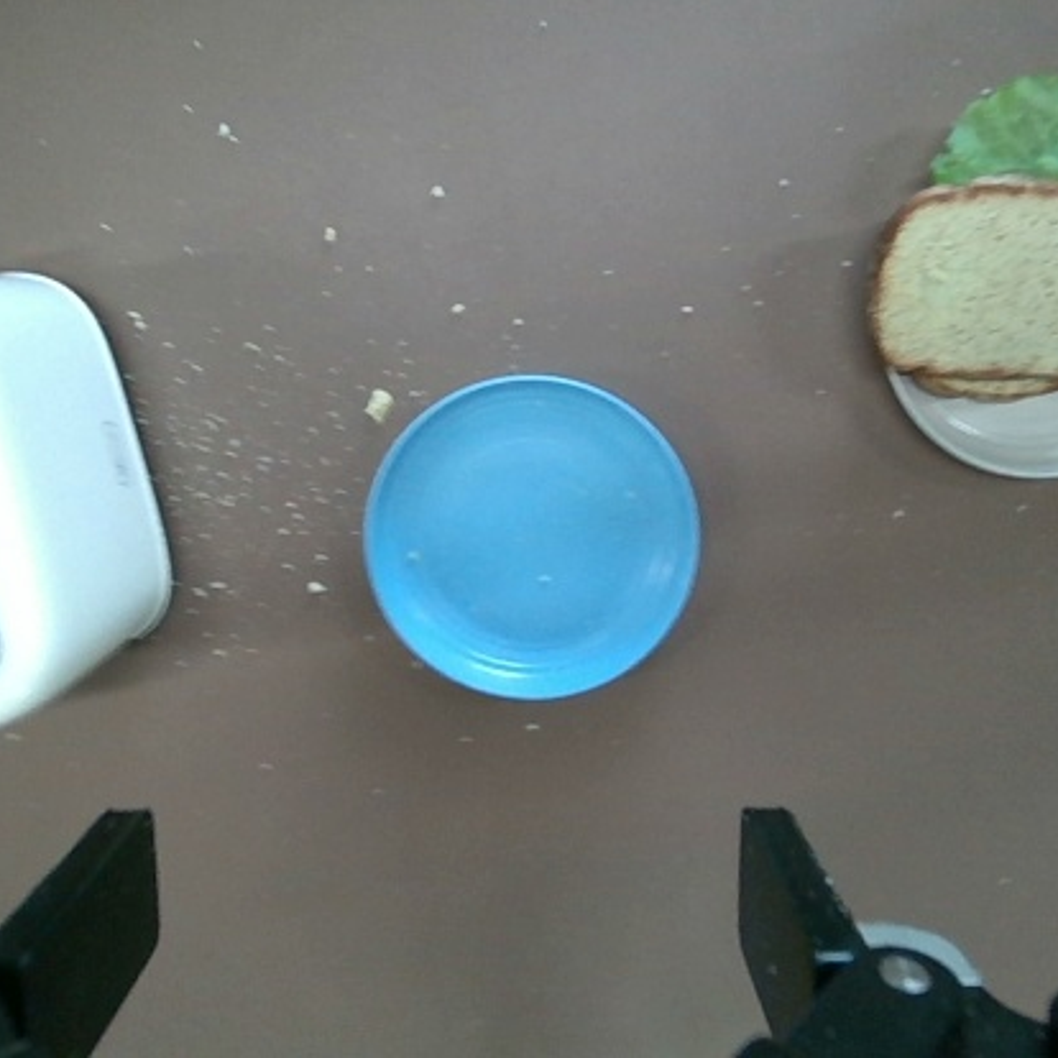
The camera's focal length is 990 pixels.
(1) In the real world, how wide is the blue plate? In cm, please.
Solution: 19.9 cm
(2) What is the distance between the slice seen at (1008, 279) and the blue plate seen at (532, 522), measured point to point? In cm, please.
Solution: 30.0 cm
